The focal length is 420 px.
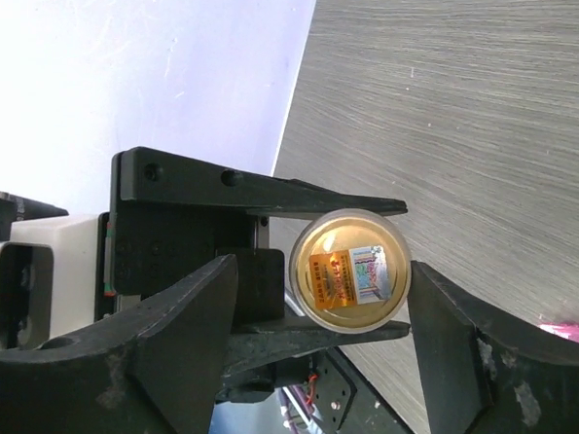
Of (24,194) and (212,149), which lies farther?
(212,149)

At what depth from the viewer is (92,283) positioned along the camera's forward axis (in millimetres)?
184

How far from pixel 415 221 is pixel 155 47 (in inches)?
17.44

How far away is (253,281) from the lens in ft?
0.753

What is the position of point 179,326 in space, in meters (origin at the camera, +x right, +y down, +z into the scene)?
(-0.025, 0.025, 0.098)

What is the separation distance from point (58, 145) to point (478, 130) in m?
0.548

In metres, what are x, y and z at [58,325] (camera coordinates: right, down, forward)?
(-0.092, 0.044, 0.176)

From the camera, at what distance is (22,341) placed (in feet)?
0.524

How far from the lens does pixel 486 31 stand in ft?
1.196

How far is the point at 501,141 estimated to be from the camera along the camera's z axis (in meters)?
0.345

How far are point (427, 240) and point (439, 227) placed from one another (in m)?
0.020

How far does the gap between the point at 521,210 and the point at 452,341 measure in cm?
27.9

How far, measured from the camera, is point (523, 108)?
329mm

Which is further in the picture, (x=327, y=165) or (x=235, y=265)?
(x=327, y=165)

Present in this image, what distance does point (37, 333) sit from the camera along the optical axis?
167mm

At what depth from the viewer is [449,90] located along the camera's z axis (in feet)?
1.300

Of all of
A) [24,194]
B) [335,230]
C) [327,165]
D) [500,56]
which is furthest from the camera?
[24,194]

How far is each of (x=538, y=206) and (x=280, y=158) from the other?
1.407 feet

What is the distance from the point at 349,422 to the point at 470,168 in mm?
322

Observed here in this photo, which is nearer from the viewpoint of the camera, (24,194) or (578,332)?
(578,332)

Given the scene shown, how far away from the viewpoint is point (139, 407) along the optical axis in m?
0.078

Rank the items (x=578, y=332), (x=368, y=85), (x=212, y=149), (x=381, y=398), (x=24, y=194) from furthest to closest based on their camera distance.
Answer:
(x=212, y=149)
(x=24, y=194)
(x=368, y=85)
(x=381, y=398)
(x=578, y=332)

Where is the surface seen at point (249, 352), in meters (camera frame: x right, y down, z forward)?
(-0.017, 0.059, 0.184)
